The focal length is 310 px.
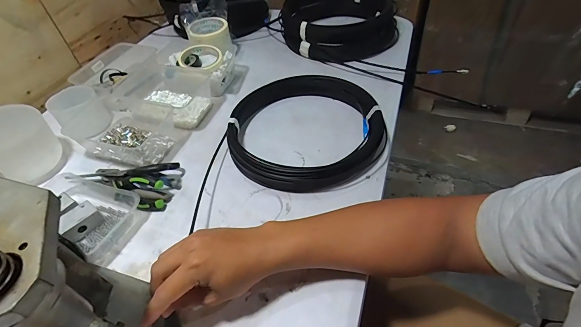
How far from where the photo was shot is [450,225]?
14.22 inches

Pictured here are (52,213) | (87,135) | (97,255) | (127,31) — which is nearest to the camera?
(52,213)

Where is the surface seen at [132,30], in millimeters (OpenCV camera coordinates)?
(-516, -433, 1021)

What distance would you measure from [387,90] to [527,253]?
43.3cm

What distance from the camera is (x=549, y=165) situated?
1323 mm

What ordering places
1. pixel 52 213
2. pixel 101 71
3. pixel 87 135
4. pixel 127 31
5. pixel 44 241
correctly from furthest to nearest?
1. pixel 127 31
2. pixel 101 71
3. pixel 87 135
4. pixel 52 213
5. pixel 44 241

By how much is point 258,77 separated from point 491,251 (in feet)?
1.960

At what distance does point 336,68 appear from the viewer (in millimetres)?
725

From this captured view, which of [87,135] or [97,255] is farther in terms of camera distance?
[87,135]

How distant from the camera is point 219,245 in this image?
33.6cm

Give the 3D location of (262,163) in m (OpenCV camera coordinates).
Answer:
(-0.044, 0.000, 0.493)

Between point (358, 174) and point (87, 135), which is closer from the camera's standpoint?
point (358, 174)

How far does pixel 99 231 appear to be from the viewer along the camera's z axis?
47.8 cm

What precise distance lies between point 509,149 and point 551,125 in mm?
271

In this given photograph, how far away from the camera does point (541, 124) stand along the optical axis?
1503 millimetres

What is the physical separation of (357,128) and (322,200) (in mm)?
171

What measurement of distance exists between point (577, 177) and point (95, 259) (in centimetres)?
56.4

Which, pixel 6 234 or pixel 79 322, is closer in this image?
pixel 6 234

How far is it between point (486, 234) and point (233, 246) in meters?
0.262

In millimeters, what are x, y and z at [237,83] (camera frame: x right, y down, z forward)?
(-127, -189, 743)

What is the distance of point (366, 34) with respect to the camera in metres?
0.734

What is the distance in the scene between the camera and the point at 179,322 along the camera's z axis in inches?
14.59

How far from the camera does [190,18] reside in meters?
0.720
